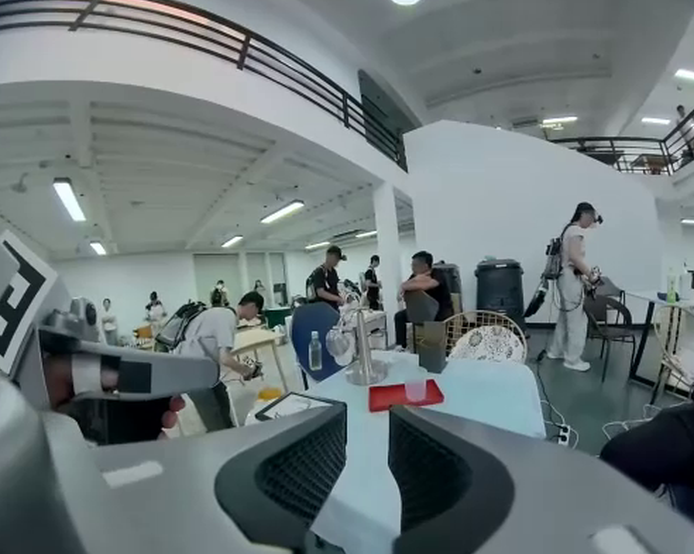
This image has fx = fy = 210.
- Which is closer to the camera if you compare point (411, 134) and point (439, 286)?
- The closer one is point (439, 286).
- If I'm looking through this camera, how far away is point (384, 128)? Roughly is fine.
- The camera is 343 centimeters from point (384, 128).
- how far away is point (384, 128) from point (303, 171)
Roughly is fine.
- Roughly 175 centimeters.
